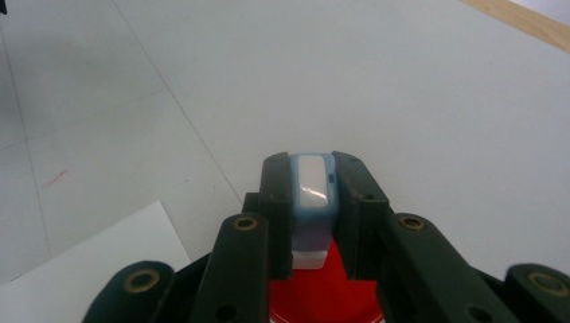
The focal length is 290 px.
What's the camera depth reading for the spot at pixel (42, 279)? In centimeters, please. Round it. Leave out the unit. 13
Report the depth value at the spot at pixel (71, 271). In centimeters, please. Round it. Leave out the unit. 14
Is the separation between the spot at pixel (97, 120) and the camera under 40cm? yes
